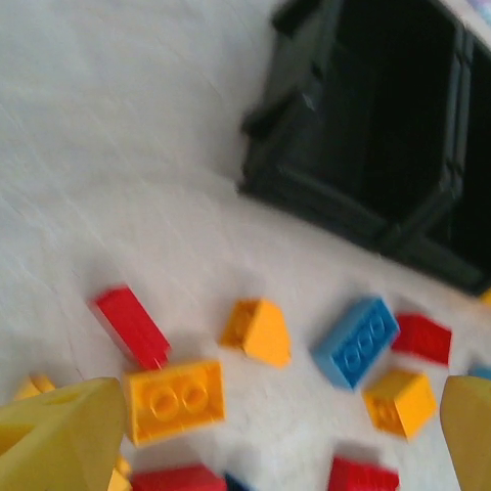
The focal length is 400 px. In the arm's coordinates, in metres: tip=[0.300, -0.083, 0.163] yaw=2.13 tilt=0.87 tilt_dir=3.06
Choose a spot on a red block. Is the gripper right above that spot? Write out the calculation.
Red block: pixel (144, 342)
Going straight down, the gripper lands at: (134, 364)
Gap right in the image ≈ 0.004 m
Gap up in the image ≈ 0.010 m
Image right, in the arm's axes = (cos(yaw), sin(yaw)) = (cos(2.13), sin(2.13)) = (-0.531, 0.848)
Image up, in the arm's axes = (-sin(yaw), cos(yaw)) = (-0.848, -0.531)
Move = gap right × image right + gap up × image up = 0.004 × (-0.531, 0.848) + 0.010 × (-0.848, -0.531) = (-0.011, -0.002) m
Goal = tip + move = (0.300, -0.083) + (-0.011, -0.002) = (0.289, -0.085) m
Length of the move = √((-0.011)² + (-0.002)²) = 0.011 m
Lined up (within 0.02 m)? 0.011 < 0.02, so yes
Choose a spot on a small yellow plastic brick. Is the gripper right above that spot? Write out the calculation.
Small yellow plastic brick: pixel (401, 403)
Going straight down, the gripper lands at: (134, 364)
Gap right in the image ≈ 0.181 m
Gap up in the image ≈ -0.034 m
Image right, in the arm's axes = (cos(yaw), sin(yaw)) = (cos(2.13), sin(2.13)) = (-0.531, 0.848)
Image up, in the arm's axes = (-sin(yaw), cos(yaw)) = (-0.848, -0.531)
Move = gap right × image right + gap up × image up = 0.181 × (-0.531, 0.848) + (-0.034) × (-0.848, -0.531) = (-0.067, 0.172) m
Goal = tip + move = (0.300, -0.083) + (-0.067, 0.172) = (0.233, 0.089) m
Length of the move = √((-0.067)² + 0.172²) = 0.185 m
Lined up (within 0.02 m)? 0.185 ≥ 0.02, so no
